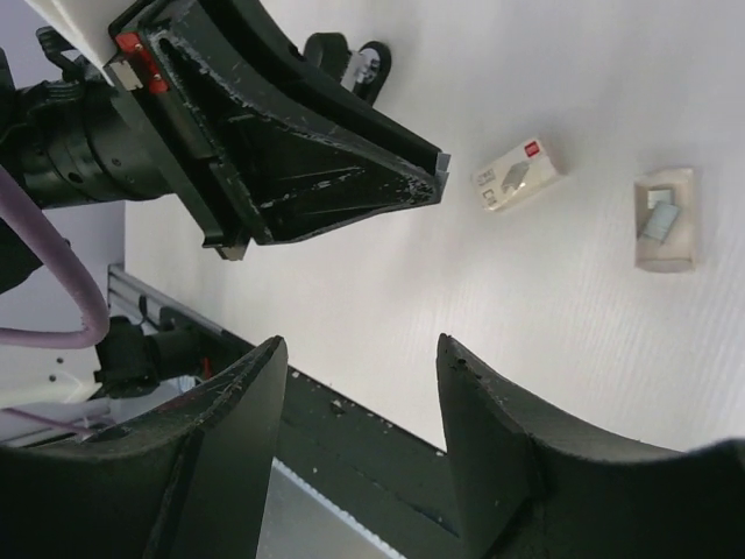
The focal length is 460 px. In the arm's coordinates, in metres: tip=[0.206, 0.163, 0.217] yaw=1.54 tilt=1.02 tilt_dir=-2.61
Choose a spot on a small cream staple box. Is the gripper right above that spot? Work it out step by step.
Small cream staple box: at (513, 177)
Spot straight below the gripper: (563, 298)
Gap right in the image: about -0.029 m
Gap up in the image: about 0.080 m
Image right, in the arm's axes = (cos(yaw), sin(yaw)) = (cos(1.54), sin(1.54)) = (0.031, 1.000)
Image up, in the arm's axes = (-sin(yaw), cos(yaw)) = (-1.000, 0.031)
Move = gap right * image right + gap up * image up = -0.029 * (0.031, 1.000) + 0.080 * (-1.000, 0.031) = (-0.081, -0.027) m
Target = tip + move = (0.206, 0.163) + (-0.081, -0.027) = (0.125, 0.136) m
Distance to move = sqrt((-0.081)^2 + (-0.027)^2) = 0.085 m
Lined up (within 0.02 m)? 0.085 >= 0.02, so no
